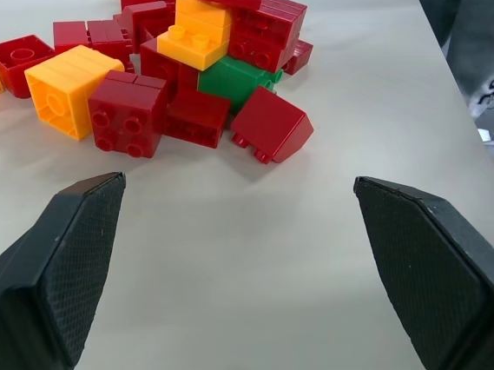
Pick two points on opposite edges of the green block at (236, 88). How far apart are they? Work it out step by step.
Actual size ≈ 2.8 cm
Endpoints: (231, 110), (243, 61)
Size in the image = √((243 - 231)² + (110 - 61)²) = 50 px
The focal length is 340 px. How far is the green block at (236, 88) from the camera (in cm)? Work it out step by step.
Distance = focal length × actual size / size in the image = 340 × 2.8 / 50 = 19.0 cm
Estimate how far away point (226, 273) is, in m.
0.128
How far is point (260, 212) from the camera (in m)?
0.156
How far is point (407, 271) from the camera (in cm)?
7.6
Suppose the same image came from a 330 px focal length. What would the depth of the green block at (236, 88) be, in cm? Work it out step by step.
Distance = focal length × actual size / size in the image = 330 × 2.8 / 50 = 18.5 cm
